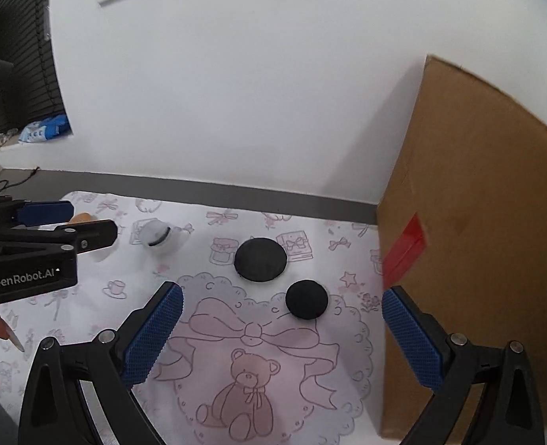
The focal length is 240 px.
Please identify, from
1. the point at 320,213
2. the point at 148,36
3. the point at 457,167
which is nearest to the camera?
the point at 457,167

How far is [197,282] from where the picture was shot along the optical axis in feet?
0.796

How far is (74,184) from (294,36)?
441mm

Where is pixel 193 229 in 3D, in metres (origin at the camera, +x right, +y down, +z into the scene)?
(-0.099, 0.009, 0.291)

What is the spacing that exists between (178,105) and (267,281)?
0.776 ft

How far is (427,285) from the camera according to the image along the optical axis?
152 mm

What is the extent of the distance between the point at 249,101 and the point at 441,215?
0.745ft

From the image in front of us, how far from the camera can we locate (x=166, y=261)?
257 millimetres

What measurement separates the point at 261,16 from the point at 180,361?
0.338 meters

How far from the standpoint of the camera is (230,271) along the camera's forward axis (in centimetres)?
25.3

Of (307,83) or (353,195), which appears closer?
(307,83)

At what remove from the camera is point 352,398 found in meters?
0.166

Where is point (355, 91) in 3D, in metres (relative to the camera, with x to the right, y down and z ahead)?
(0.088, -0.141, 0.225)

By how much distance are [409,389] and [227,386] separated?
0.149 m

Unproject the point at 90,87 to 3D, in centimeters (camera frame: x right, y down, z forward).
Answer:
(-27.2, -19.5, 24.1)

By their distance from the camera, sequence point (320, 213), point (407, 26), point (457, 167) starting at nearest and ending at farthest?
point (457, 167) → point (407, 26) → point (320, 213)

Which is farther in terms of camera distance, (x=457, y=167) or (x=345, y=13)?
(x=345, y=13)

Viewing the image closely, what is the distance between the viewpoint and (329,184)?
0.326 m

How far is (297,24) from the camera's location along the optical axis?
0.180 meters

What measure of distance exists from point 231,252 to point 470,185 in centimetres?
23.7

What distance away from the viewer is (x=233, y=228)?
0.294 m

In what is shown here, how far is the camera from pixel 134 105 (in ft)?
0.872

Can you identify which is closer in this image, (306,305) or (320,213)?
(306,305)
